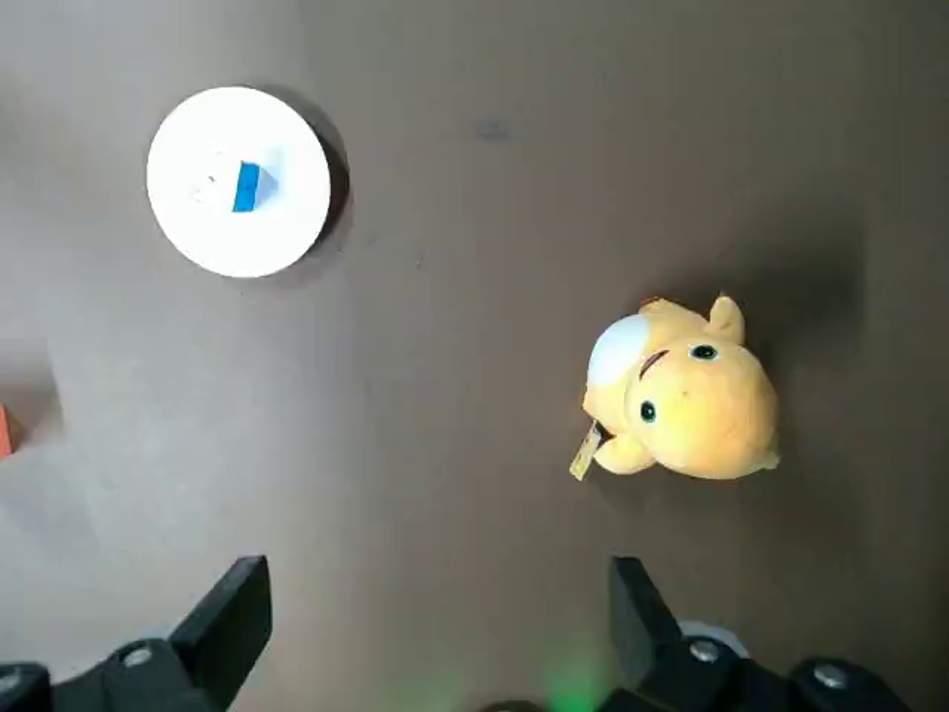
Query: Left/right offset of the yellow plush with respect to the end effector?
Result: right by 15.6 cm
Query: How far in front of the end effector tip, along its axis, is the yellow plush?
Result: 25.6 cm
